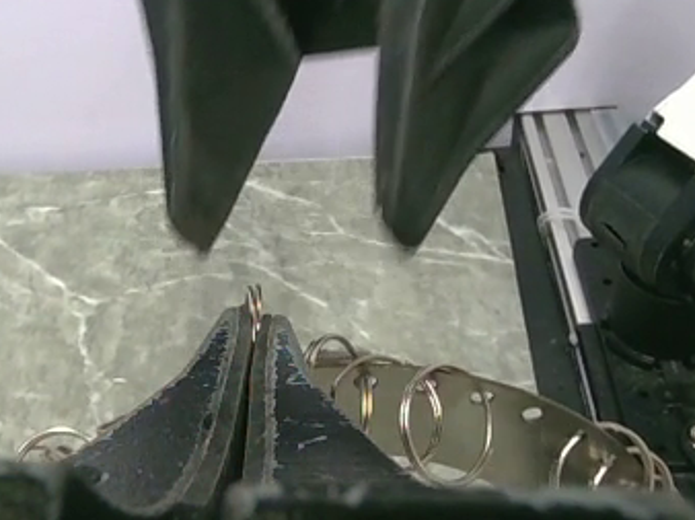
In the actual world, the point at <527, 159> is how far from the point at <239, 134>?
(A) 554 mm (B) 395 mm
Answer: A
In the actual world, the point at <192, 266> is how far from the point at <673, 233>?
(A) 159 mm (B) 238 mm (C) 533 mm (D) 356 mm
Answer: D
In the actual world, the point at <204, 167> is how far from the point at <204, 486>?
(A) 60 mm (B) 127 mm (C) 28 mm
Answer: B
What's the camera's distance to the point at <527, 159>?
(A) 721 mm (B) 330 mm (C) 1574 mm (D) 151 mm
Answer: A
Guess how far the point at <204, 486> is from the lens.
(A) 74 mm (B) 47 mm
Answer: A
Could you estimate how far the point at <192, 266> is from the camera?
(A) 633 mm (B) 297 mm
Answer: A
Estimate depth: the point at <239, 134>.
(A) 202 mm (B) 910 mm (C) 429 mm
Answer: A
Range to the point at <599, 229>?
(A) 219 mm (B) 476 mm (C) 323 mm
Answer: B
